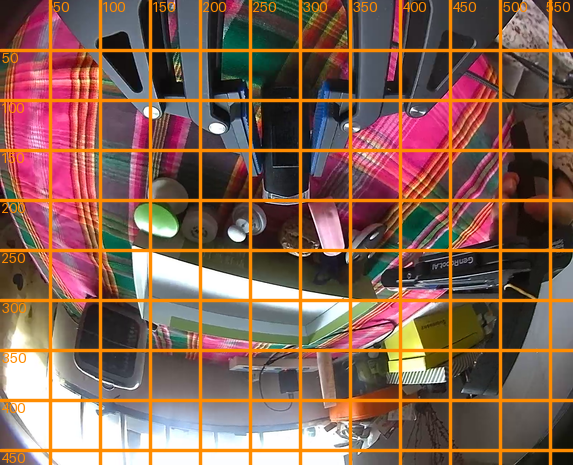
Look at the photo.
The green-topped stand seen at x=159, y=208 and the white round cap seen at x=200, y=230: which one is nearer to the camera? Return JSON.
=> {"value": "green-topped stand"}
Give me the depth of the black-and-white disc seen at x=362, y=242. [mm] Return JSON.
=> {"value_mm": 170}
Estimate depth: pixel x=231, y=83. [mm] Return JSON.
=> {"value_mm": 64}
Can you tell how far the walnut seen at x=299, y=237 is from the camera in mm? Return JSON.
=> {"value_mm": 161}
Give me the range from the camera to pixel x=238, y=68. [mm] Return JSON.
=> {"value_mm": 97}
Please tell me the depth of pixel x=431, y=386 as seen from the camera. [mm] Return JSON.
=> {"value_mm": 547}
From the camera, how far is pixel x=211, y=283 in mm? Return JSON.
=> {"value_mm": 221}
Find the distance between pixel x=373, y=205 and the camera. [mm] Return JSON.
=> {"value_mm": 174}
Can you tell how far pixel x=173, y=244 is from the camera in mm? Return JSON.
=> {"value_mm": 146}
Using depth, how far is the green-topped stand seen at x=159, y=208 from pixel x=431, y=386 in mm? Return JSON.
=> {"value_mm": 1003}
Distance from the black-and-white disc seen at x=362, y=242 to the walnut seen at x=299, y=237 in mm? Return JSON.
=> {"value_mm": 53}
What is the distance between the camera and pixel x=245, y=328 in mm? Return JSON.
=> {"value_mm": 273}
